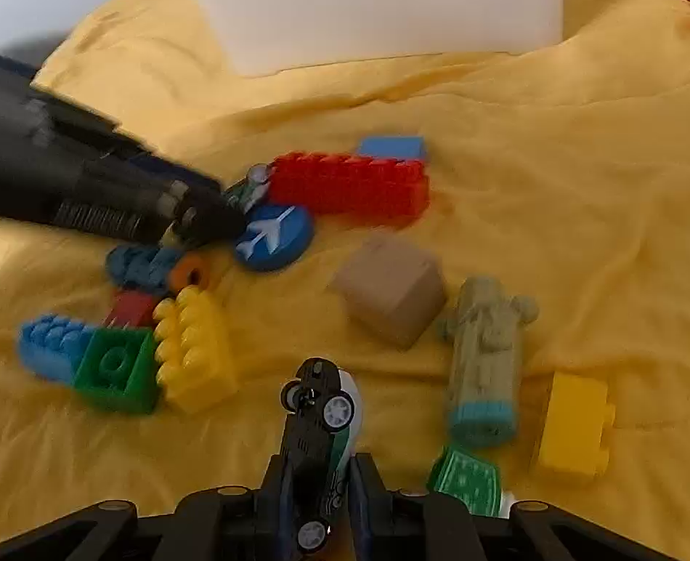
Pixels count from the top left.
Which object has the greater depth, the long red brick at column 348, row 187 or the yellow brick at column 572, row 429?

the long red brick

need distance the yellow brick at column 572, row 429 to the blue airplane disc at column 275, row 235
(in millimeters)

approximately 156mm

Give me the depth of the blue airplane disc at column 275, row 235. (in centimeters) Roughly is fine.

approximately 25cm

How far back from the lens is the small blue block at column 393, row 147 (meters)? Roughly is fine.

approximately 0.26m

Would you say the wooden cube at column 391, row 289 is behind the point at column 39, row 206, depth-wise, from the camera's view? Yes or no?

yes

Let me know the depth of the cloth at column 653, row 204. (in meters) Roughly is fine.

approximately 0.21m

